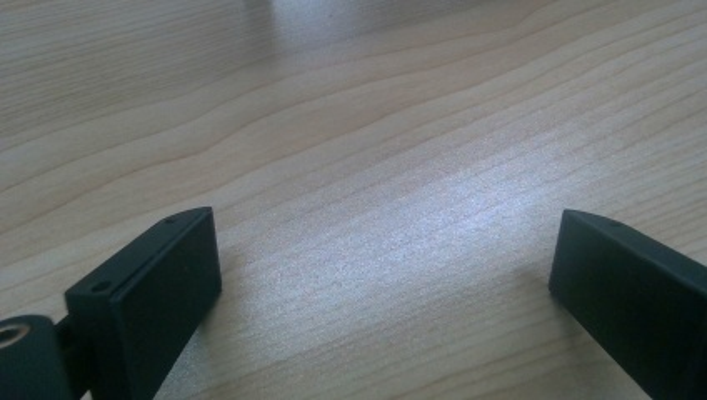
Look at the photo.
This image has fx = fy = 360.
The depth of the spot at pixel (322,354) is 3.6 in.
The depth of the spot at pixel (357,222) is 4.3 in.
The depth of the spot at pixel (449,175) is 4.6 in.
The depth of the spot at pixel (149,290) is 2.4 in.
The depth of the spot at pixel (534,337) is 3.7 in.
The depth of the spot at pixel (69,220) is 4.3 in.
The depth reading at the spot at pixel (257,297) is 3.9 in.
